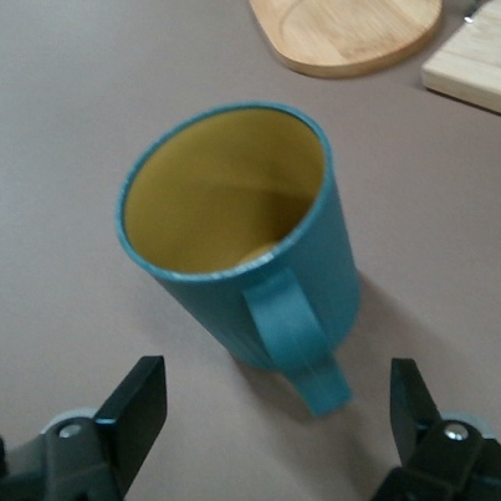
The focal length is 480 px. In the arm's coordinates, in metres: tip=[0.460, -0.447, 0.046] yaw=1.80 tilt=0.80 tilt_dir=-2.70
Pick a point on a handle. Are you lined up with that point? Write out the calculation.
Handle: at (296, 338)
Spot straight below the gripper: (312, 436)
Gap right in the picture ≈ 0.012 m (measured parallel to the ground, though from here the point appears left of the landing spot)
Gap up in the picture ≈ 0.008 m
Picture right, in the arm's axes = (cos(yaw), sin(yaw)) = (cos(1.80), sin(1.80)) = (-0.227, 0.974)
Picture up, in the arm's axes = (-sin(yaw), cos(yaw)) = (-0.974, -0.227)
Move = gap right × picture right + gap up × picture up = 0.012 × (-0.227, 0.974) + 0.008 × (-0.974, -0.227) = (-0.011, 0.010) m
New position = tip + move = (0.460, -0.447) + (-0.011, 0.010) = (0.449, -0.437) m
Distance to move = √((-0.011)² + 0.010²) = 0.015 m
Lined up (within 0.02 m)? 0.015 < 0.02, so yes
